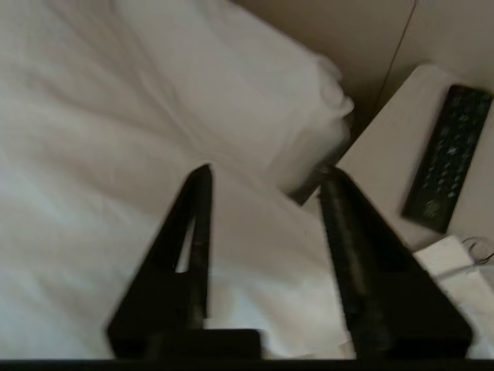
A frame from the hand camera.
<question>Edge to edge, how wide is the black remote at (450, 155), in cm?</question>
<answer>5.3 cm</answer>
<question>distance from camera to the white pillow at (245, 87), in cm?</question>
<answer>38.1 cm</answer>
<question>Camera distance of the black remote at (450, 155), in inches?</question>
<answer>15.6 in</answer>
